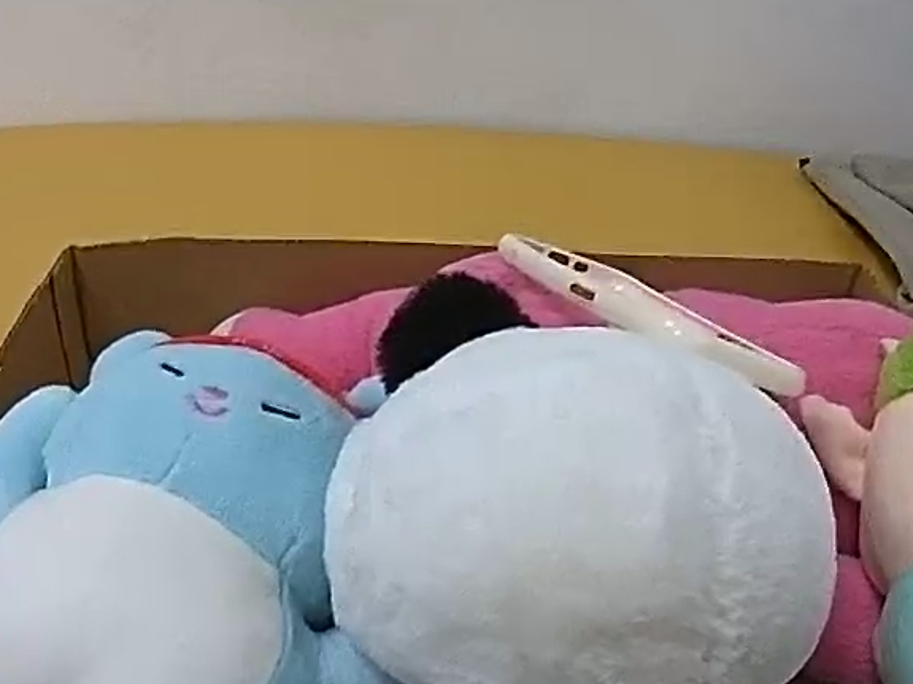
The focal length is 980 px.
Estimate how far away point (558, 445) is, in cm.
25.8
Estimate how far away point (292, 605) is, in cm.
29.8
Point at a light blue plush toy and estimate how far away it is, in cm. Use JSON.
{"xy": [129, 537], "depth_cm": 27.6}
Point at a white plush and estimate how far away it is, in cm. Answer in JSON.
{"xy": [578, 537], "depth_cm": 25.0}
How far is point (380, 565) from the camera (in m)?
0.271
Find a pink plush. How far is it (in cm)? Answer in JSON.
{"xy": [834, 337], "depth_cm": 39.9}
